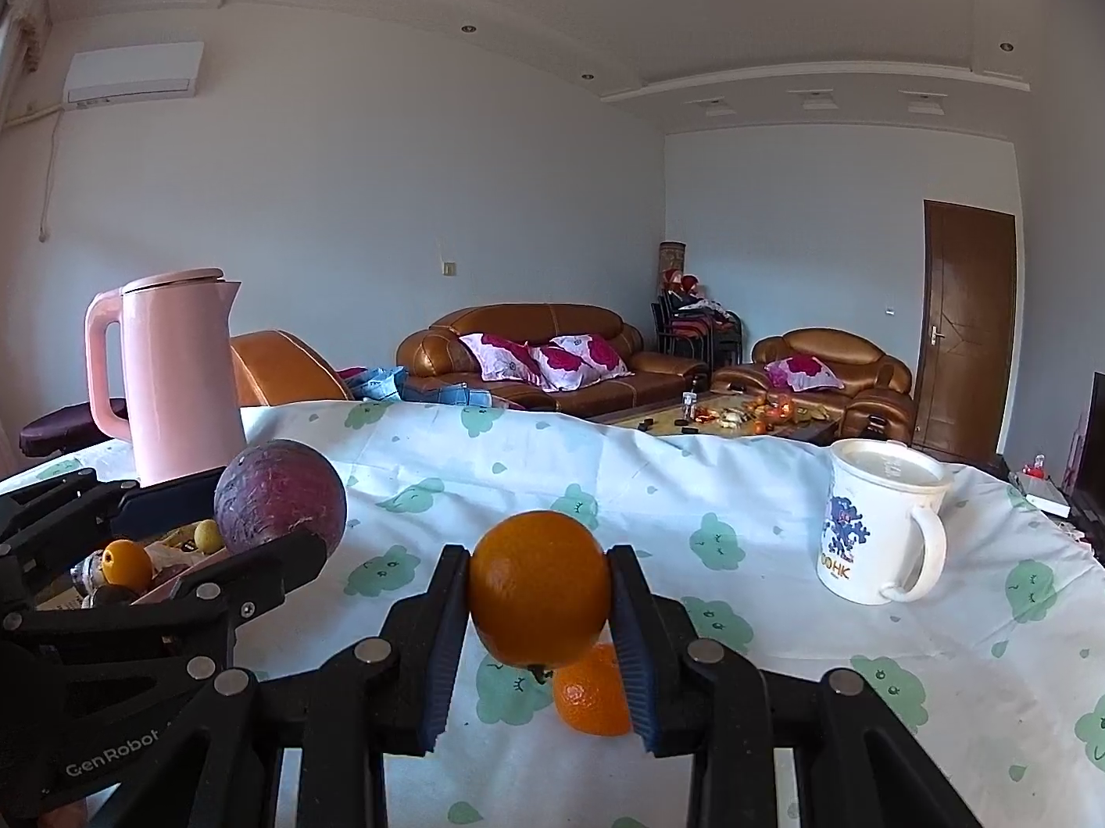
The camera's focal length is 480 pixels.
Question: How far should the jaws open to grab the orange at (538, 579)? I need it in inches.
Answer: The orange at (538, 579) measures 1.3 in across.

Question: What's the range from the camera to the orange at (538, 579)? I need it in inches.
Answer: From where the picture was taken, the orange at (538, 579) is about 4.0 in away.

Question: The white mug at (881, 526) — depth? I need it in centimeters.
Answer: The white mug at (881, 526) is at a depth of 24.1 cm.

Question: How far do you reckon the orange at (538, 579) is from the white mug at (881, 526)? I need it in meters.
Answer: distance from the orange at (538, 579) to the white mug at (881, 526) is roughly 0.260 m

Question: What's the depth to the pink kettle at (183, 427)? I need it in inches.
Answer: From where the picture was taken, the pink kettle at (183, 427) is about 15.1 in away.

